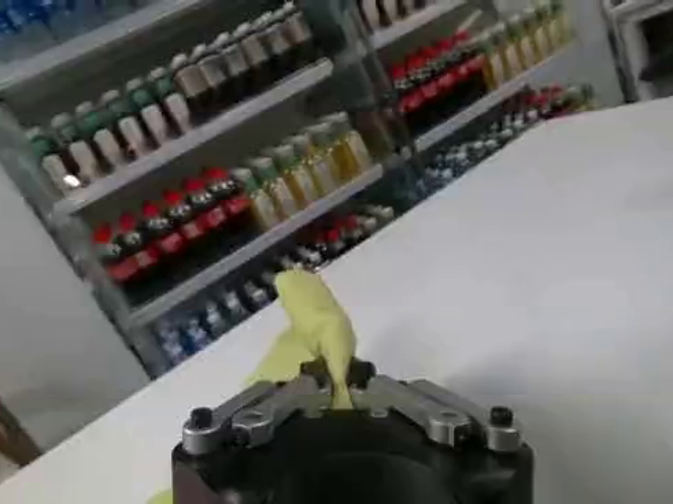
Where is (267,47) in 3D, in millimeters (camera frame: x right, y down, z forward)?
(-203, -600, 1318)

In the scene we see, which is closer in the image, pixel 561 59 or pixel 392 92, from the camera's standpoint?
pixel 392 92

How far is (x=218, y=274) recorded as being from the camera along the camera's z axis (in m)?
1.282

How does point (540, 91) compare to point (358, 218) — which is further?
point (540, 91)

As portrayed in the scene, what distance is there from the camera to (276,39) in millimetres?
1321

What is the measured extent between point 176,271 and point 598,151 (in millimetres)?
1071

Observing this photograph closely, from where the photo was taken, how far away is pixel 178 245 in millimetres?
1255

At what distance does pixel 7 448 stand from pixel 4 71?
101.6 centimetres

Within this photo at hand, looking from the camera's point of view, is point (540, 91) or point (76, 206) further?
point (540, 91)

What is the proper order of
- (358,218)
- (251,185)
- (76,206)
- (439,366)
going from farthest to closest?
(358,218) → (251,185) → (76,206) → (439,366)

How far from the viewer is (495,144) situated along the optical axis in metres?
1.662

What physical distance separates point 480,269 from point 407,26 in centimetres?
123.5

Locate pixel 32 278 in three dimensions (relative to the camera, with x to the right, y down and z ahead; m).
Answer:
(-1.116, 0.098, 1.582)

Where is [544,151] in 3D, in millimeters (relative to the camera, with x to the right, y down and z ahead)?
(301, -146, 675)

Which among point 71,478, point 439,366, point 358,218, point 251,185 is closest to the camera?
point 439,366

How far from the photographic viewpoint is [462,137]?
1791 mm

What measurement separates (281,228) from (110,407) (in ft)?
3.613

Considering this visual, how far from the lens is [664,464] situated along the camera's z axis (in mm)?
220

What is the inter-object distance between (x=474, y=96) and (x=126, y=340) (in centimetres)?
139.4

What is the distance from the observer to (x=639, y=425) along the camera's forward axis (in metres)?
0.242

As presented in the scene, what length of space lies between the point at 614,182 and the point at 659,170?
3.9cm

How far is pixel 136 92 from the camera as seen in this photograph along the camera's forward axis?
1198 mm

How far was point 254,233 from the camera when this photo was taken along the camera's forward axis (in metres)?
1.364
